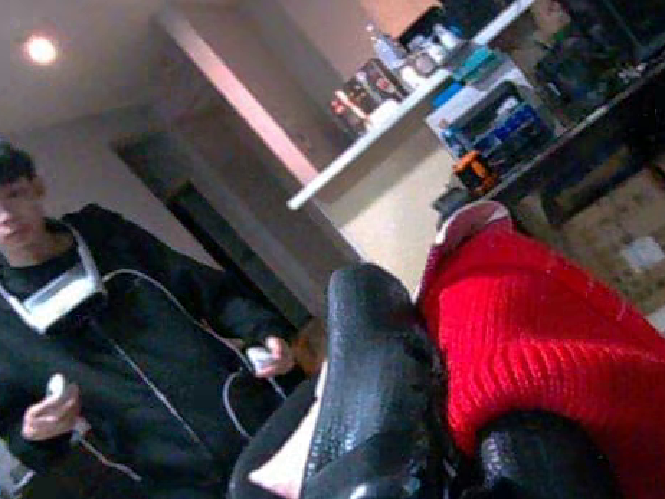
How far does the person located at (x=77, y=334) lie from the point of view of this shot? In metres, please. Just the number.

1.172

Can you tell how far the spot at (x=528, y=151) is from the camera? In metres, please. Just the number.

1.304

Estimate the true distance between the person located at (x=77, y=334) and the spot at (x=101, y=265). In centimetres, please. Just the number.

14.7

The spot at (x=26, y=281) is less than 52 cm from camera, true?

Nope.

